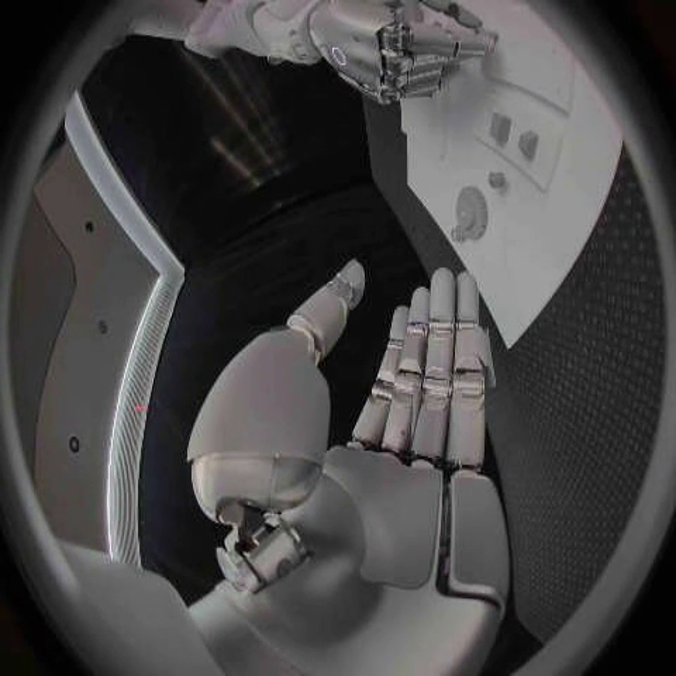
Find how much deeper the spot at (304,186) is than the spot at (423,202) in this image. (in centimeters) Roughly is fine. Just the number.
95
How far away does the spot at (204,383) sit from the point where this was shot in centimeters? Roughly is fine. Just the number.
105
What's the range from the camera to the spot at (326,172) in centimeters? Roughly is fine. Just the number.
123
